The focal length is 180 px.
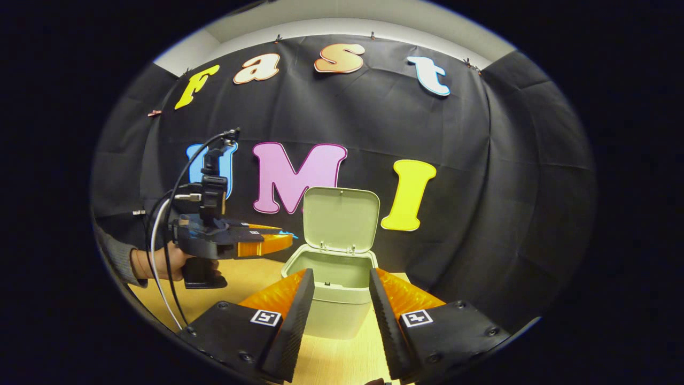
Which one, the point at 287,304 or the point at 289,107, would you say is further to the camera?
the point at 289,107

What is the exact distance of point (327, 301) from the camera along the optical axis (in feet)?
0.853

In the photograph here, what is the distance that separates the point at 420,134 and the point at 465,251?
1.888 ft

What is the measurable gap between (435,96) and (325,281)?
87.2cm

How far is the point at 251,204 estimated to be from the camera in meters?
0.618

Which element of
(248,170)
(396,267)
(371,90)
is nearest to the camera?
(371,90)

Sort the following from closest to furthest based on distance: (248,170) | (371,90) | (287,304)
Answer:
(287,304) < (371,90) < (248,170)

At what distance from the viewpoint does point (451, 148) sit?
0.526 metres

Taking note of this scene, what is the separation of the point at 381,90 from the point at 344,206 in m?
0.493

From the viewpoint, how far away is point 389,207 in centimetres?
59.4

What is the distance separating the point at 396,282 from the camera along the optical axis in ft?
0.382

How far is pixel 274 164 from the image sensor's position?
0.566 metres

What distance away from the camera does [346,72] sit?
1.575 ft

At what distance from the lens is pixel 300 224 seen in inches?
24.94

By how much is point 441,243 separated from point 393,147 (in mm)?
497

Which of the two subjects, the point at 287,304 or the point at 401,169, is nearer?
the point at 287,304

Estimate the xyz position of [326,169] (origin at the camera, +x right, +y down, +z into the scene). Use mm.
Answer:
(-54, -110, 567)

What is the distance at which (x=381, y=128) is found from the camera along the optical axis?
1.727 feet

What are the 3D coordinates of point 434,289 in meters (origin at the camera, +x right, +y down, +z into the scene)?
(0.459, 0.514, 0.656)

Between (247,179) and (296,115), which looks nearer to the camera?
(296,115)

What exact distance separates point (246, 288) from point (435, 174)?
877 millimetres

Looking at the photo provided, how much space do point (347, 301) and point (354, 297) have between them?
0.016 metres

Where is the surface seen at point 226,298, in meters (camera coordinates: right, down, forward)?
(-0.426, 0.414, 0.412)
